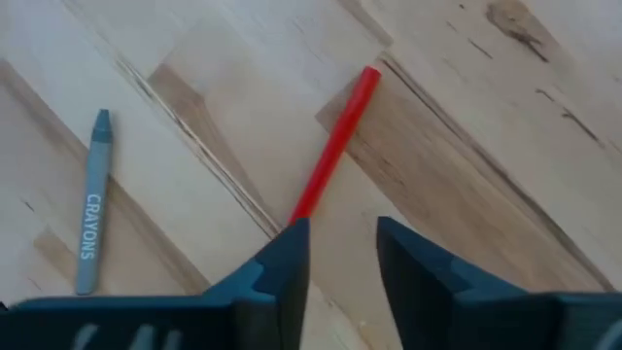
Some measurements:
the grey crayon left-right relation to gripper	left
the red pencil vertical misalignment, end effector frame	up 32 mm
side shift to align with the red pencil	right 2 mm
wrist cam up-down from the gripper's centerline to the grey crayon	up 12 mm
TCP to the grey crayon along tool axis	41 mm
